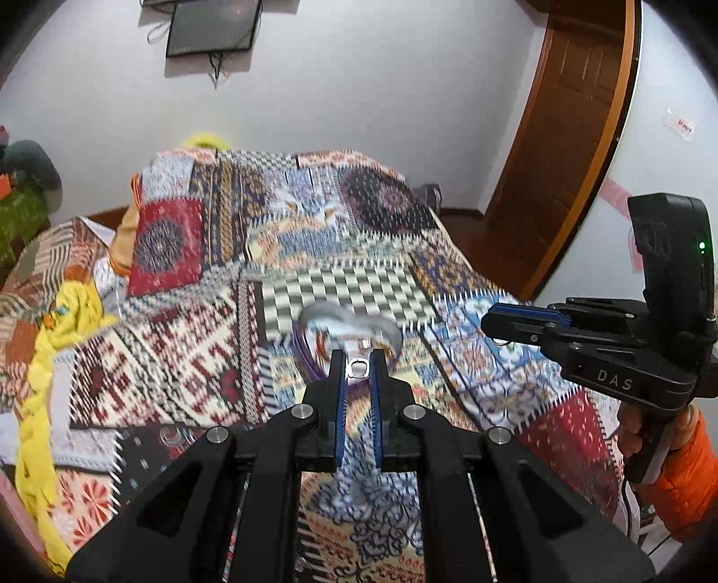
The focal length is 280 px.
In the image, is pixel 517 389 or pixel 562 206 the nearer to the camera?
pixel 517 389

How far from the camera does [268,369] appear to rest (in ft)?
0.77

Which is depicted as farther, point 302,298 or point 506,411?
point 302,298

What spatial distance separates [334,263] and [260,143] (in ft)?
3.88

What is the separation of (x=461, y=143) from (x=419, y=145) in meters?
0.35

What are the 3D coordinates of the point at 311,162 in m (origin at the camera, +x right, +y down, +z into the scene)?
(-0.140, -0.367, 0.728)

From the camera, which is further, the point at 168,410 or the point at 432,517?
the point at 168,410

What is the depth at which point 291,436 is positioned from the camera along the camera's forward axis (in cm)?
6.9

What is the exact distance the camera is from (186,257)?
438 mm

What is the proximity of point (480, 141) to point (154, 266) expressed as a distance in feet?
6.76

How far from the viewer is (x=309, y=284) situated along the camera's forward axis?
0.31m

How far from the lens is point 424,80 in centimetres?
121.8

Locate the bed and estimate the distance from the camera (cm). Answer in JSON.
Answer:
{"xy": [453, 274], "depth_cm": 42.5}

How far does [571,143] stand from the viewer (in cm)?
120.7

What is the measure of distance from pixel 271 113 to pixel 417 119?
33.49 inches

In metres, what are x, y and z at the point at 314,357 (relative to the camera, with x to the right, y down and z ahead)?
(-0.037, 0.055, 0.215)

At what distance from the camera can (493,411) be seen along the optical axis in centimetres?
23.1

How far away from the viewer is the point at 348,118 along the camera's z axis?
1267 millimetres

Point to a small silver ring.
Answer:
(358, 368)
